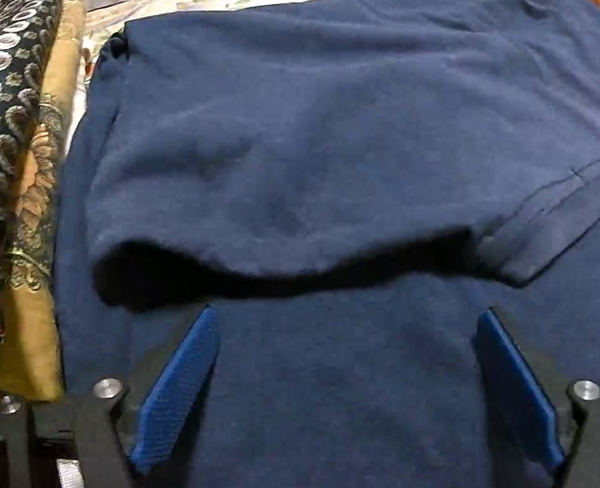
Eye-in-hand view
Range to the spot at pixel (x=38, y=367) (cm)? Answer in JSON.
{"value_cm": 10.1}
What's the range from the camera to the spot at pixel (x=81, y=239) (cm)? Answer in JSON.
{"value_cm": 13.3}
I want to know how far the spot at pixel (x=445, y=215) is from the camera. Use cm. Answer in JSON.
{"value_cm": 12.9}
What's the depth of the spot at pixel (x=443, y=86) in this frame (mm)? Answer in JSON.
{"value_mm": 177}
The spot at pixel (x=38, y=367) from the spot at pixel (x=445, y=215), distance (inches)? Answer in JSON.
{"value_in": 5.9}
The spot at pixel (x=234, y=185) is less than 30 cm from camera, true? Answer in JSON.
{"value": true}
